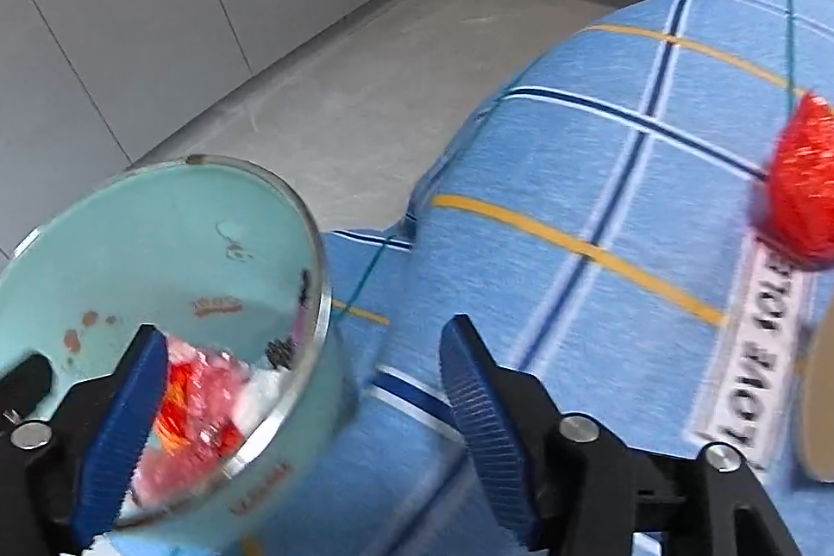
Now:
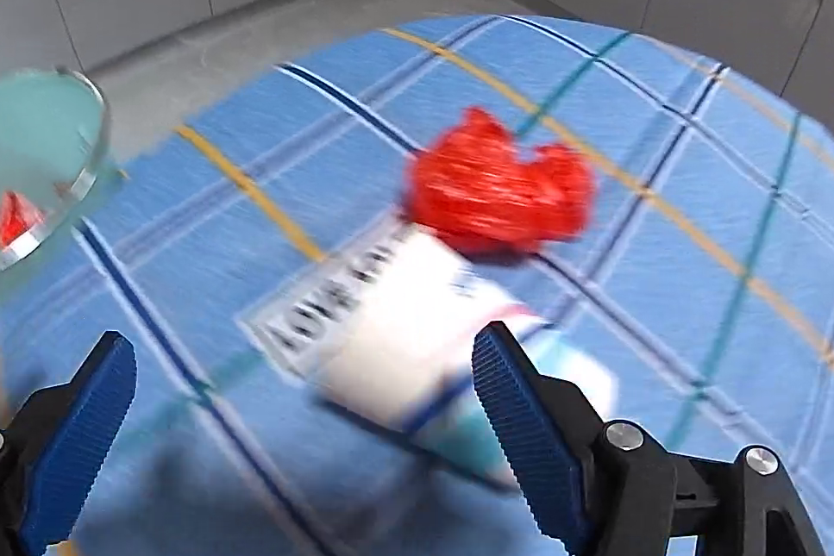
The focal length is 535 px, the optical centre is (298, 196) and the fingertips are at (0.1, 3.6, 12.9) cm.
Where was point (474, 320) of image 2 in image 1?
out of view
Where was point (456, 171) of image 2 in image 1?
[830, 170]
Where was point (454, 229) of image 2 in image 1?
out of view
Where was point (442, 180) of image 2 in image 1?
[824, 184]
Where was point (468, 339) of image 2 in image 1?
out of view
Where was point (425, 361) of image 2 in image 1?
out of view
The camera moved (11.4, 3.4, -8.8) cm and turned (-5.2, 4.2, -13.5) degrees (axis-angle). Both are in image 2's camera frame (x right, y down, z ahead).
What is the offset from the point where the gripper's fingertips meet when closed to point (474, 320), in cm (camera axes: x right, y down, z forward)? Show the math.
Same point in image 1: out of view, so can't triangulate
Depth ≈ 15.1 cm
Right of the camera ≈ 5.3 cm
Down from the camera ≈ 3.7 cm
From the fingertips = (right, down, depth) - fingertips = (5.3, 3.7, 15.1) - (0.1, 3.6, 12.9) = (5.2, 0.1, 2.2) cm
Between the fingers? no
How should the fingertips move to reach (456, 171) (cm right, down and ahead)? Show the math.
Same point in image 1: (830, 170)
Lens distortion: too large to triangulate
Depth ≈ 22.1 cm
Right of the camera ≈ 6.7 cm
Down from the camera ≈ -1.0 cm
From the fingertips = (right, down, depth) - fingertips = (6.7, -1.0, 22.1) - (0.1, 3.6, 12.9) = (6.6, -4.6, 9.2) cm
Between the fingers? no
